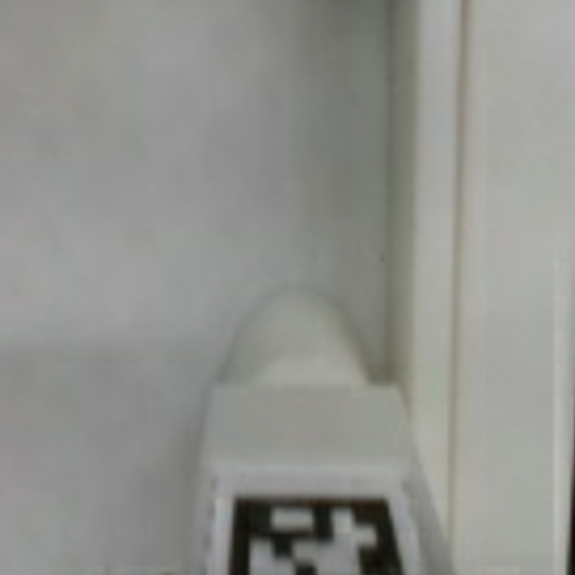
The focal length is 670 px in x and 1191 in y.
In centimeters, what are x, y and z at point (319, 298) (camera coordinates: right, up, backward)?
(0.7, -0.1, -13.7)

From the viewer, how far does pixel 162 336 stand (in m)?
0.14

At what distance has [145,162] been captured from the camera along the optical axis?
0.438 feet

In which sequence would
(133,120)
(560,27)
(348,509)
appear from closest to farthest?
(348,509) → (560,27) → (133,120)

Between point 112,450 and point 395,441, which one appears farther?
point 112,450

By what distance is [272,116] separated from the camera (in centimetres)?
13.3

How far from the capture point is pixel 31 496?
142mm

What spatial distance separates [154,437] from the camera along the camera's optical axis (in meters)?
0.14

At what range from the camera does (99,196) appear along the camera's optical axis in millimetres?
134

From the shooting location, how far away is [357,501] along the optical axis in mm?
78

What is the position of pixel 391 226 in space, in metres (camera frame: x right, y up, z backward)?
(0.020, 0.007, -0.131)

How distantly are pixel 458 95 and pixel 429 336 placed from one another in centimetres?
2.3

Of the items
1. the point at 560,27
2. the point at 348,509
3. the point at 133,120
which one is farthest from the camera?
the point at 133,120

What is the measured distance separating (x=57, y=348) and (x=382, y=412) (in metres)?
0.08

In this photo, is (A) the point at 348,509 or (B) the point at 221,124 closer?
(A) the point at 348,509

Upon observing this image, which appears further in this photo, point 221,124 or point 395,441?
point 221,124

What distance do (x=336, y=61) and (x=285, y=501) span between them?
0.07 m

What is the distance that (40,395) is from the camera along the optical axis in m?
0.14

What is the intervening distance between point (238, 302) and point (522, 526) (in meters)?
0.06

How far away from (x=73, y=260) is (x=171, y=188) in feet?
0.07

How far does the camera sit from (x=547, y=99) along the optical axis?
0.11 metres

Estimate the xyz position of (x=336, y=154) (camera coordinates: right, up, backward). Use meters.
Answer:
(0.010, 0.015, -0.134)

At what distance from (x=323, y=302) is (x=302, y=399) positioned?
0.143 feet
